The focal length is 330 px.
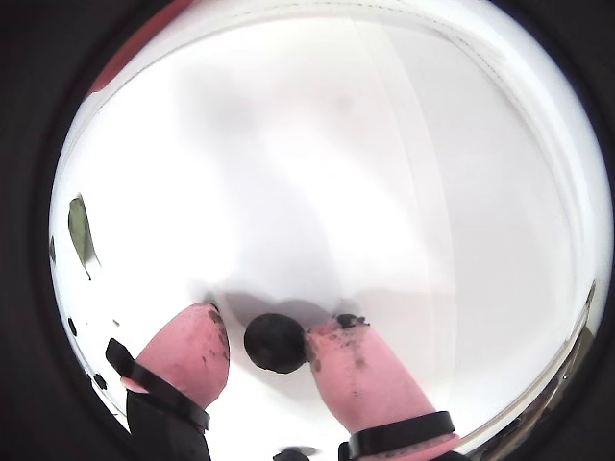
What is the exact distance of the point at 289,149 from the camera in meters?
0.115

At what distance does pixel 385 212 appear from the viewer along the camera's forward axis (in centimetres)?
12.0

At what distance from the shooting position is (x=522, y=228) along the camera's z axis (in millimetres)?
121

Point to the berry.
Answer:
(274, 341)

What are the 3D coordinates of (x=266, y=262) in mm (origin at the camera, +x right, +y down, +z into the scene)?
(-5, 4, 121)

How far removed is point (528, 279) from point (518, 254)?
1.0cm

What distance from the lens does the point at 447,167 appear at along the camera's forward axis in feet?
0.387

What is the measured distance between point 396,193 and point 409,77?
3.9 centimetres

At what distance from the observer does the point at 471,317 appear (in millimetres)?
126

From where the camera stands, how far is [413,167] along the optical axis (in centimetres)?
11.8

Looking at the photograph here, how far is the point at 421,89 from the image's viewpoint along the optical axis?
115 mm

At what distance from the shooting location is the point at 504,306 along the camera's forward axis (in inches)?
4.92

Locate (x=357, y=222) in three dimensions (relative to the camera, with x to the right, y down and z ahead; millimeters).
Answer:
(28, -11, 120)

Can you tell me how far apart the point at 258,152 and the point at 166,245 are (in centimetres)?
4.7
